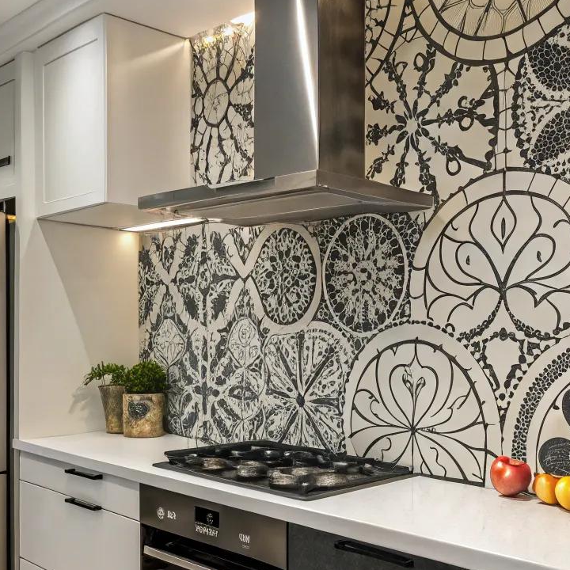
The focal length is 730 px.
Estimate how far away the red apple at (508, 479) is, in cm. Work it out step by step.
Edges: (489, 476), (532, 476)
Physical span ~ 11.5 cm
Span in the image = 532 - 489 = 43 px
Distance from the camera = focal length * physical span / span in the image = 730 * 11.5 / 43 = 195.2 cm
